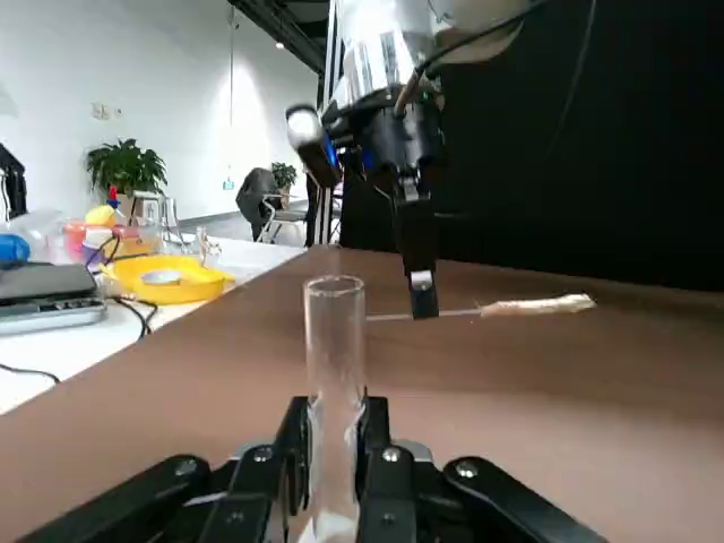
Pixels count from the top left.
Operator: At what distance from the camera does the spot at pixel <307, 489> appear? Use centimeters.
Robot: About 14.2 centimeters.
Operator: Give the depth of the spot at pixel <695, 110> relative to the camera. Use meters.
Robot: About 1.048 meters.
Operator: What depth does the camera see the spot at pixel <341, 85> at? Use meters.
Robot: About 0.398 meters.
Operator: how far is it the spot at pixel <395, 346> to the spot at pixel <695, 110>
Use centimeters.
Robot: About 101.2 centimeters.
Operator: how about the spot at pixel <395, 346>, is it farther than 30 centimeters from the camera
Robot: Yep.
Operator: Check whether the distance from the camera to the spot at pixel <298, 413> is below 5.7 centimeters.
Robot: Nope.
